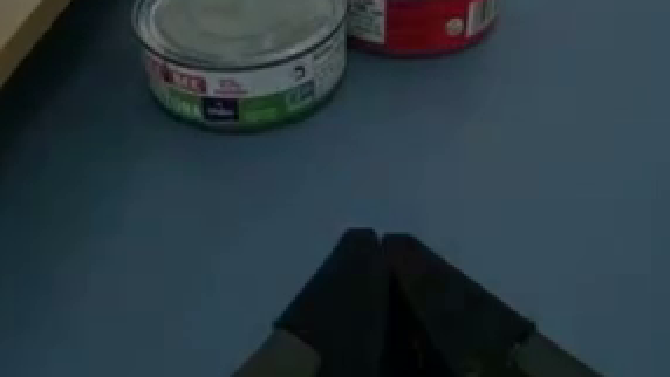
How much is the distance from the point at (99, 314) to the point at (331, 144)? Report lengths in inches. approximately 4in
The point at (322, 195) is how far from the camera? Report lengths in inches. approximately 10in
closer to camera: the point at (240, 52) or the point at (375, 286)? the point at (375, 286)
